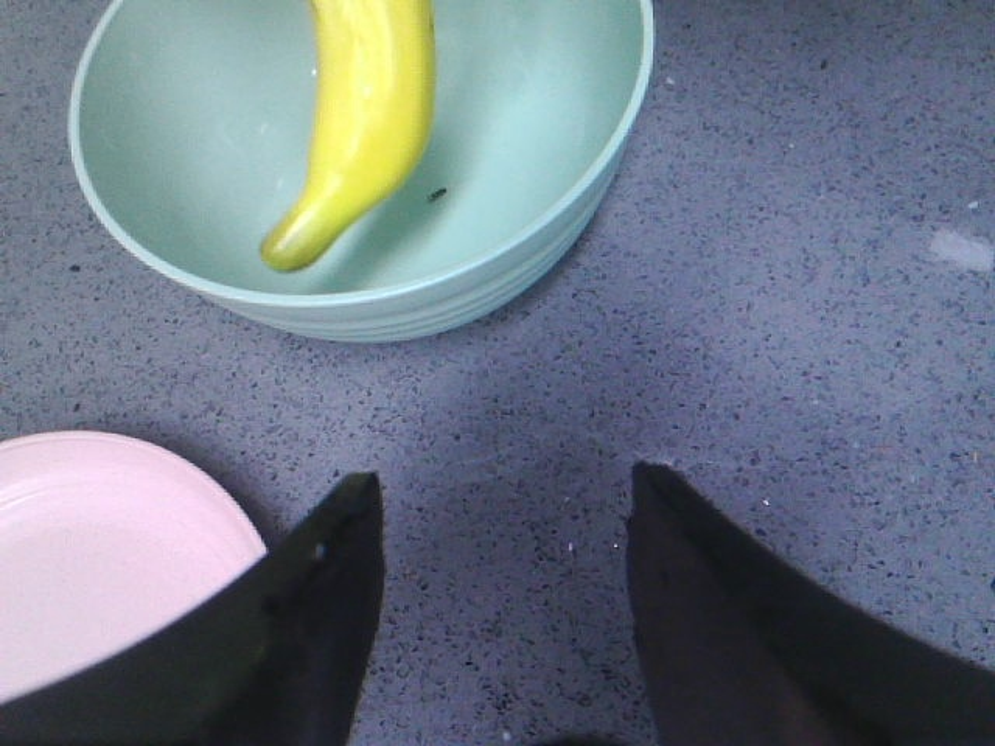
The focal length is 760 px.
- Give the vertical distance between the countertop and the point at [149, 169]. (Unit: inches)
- Its height is 2.6 inches.
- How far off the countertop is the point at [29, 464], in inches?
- It's 0.7 inches up.
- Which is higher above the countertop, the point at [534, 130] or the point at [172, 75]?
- It's the point at [172, 75].
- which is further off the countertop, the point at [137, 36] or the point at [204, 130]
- The point at [137, 36] is higher.
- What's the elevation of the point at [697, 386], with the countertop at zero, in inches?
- Its height is 0.0 inches.
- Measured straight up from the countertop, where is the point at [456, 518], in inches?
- It's 0.0 inches up.
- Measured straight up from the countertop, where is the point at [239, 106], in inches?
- Its height is 1.4 inches.
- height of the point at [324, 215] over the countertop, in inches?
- Its height is 2.8 inches.
